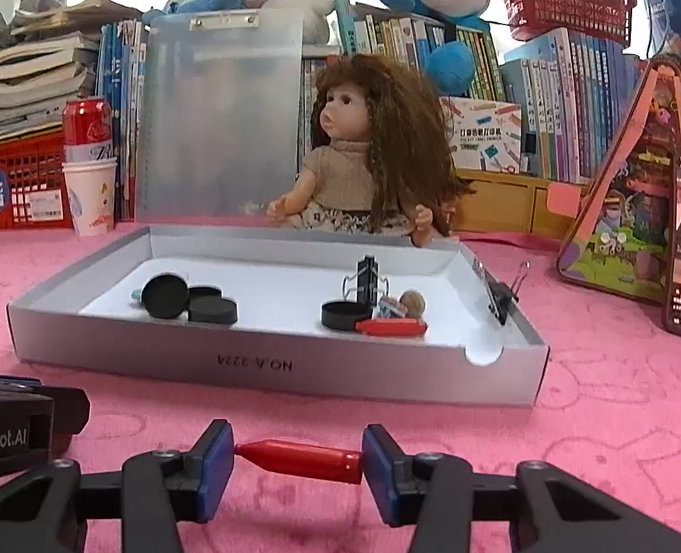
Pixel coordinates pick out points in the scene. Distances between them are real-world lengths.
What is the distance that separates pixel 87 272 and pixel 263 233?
0.169 m

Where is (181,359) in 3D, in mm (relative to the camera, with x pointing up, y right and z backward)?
(-41, -81, -232)

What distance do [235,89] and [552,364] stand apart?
0.529m

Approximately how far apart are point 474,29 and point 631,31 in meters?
0.274

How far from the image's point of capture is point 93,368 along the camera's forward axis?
23.7cm

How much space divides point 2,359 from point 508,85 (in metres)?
0.698

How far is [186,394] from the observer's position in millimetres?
227

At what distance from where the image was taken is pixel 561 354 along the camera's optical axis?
302 millimetres

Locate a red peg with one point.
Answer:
(393,329)

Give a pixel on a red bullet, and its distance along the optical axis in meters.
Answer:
[303,461], 0.127 meters

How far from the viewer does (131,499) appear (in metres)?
0.069

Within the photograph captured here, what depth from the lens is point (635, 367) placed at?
288 mm

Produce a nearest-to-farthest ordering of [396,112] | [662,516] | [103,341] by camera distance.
1. [662,516]
2. [103,341]
3. [396,112]

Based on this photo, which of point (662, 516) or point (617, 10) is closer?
point (662, 516)

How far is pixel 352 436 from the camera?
0.682ft

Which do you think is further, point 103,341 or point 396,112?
point 396,112

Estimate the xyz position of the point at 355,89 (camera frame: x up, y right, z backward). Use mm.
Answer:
(209, 19, -508)

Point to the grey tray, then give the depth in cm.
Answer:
[239,368], 23.2 cm

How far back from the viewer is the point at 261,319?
0.325 metres

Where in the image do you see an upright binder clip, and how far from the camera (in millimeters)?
(369, 281), 352 millimeters

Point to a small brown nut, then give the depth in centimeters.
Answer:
(413, 301), 33.4 centimeters

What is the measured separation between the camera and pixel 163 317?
0.307 meters
